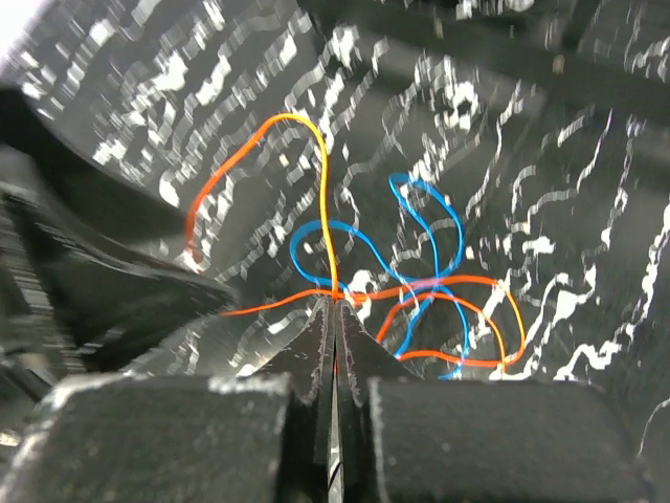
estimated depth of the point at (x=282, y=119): 0.395 m.
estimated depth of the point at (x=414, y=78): 0.376 m.
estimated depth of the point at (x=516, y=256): 0.323 m.
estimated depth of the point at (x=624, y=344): 0.294 m.
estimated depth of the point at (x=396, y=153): 0.363 m.
